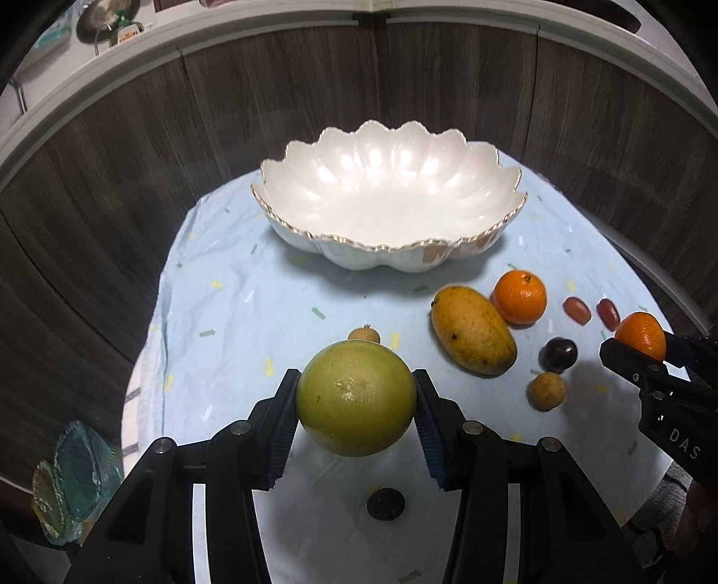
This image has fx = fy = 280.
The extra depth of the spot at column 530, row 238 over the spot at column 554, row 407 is 4.6 inches.
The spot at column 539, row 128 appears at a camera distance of 13.5 inches.
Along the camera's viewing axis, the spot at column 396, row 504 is 4.9 inches out.
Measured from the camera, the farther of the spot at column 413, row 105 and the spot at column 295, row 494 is the spot at column 413, row 105.
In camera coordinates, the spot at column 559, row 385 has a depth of 5.6 inches.
